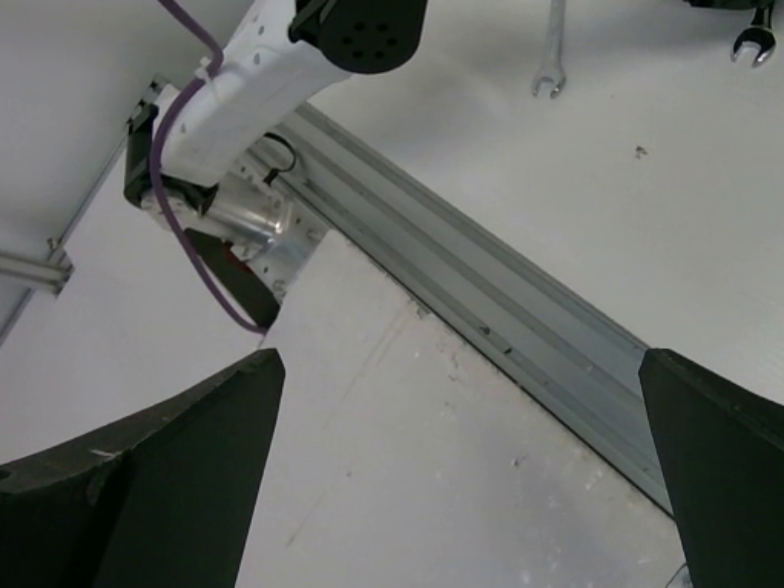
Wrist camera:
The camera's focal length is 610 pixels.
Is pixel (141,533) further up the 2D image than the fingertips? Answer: No
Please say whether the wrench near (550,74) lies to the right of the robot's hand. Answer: Yes
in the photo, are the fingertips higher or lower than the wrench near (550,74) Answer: Lower
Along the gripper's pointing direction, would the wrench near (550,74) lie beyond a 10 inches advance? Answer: Yes
